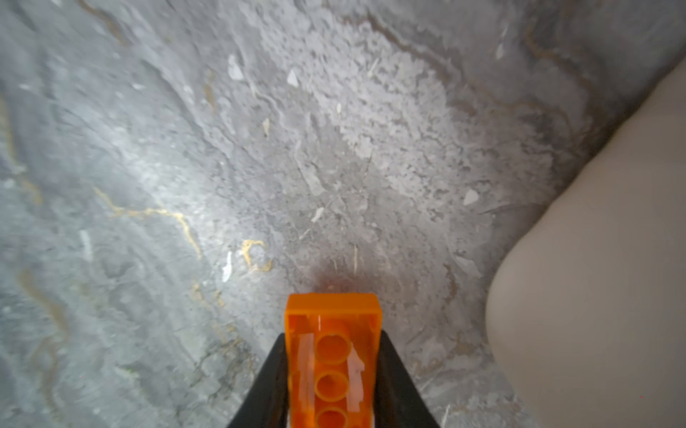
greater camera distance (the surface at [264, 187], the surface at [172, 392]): surface at [172, 392]
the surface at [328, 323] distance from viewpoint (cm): 8.2
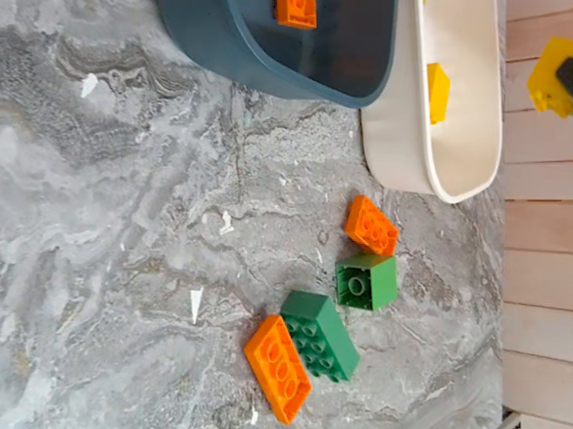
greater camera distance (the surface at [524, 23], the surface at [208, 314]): surface at [524, 23]
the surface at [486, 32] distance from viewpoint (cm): 52.9
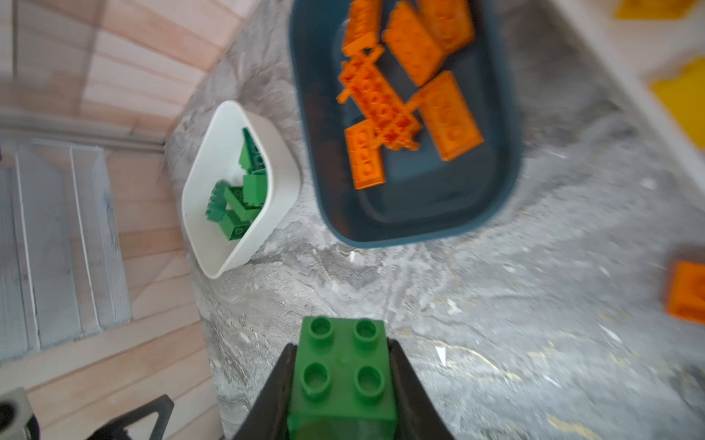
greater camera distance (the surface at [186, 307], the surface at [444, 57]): surface at [186, 307]
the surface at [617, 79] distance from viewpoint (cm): 12.0
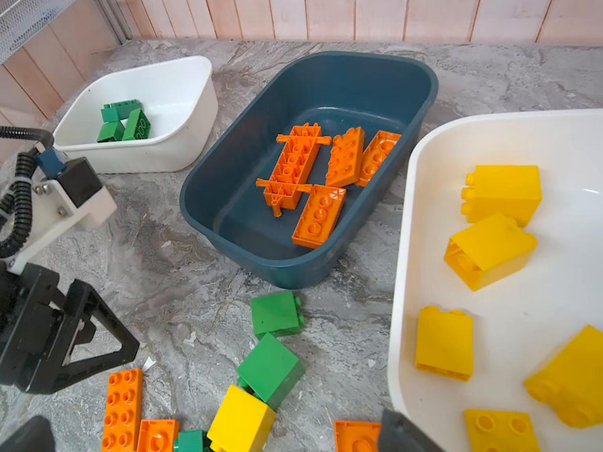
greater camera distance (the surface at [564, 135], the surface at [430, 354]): surface at [564, 135]
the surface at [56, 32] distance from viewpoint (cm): 62.9
